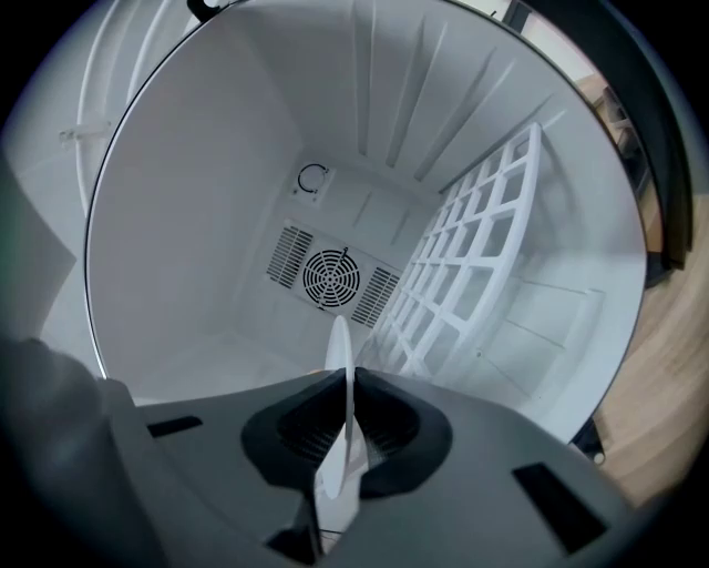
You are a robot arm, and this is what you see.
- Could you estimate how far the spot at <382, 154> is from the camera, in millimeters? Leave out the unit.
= 171
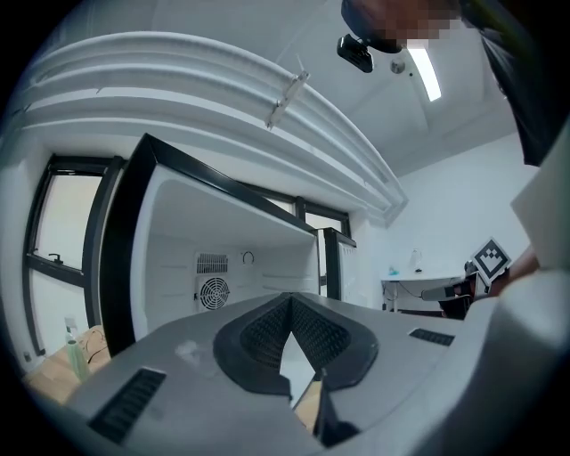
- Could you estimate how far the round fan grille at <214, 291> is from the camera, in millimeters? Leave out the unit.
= 289
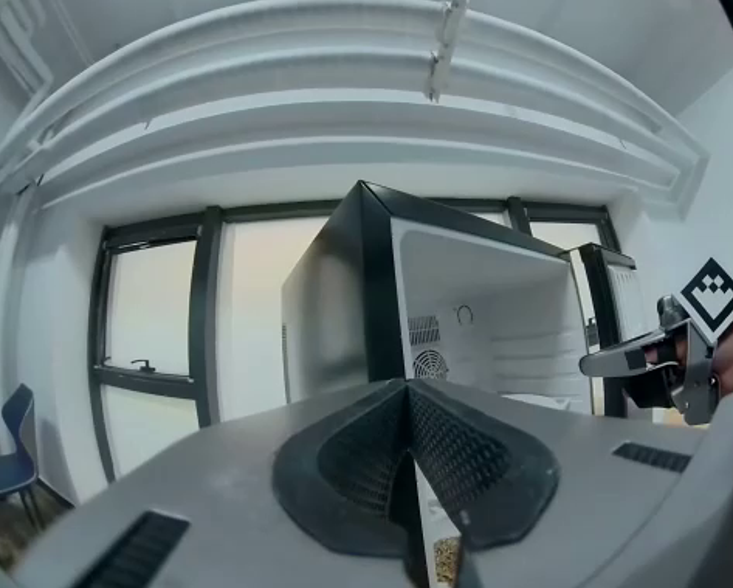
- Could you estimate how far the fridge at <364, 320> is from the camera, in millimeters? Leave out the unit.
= 122
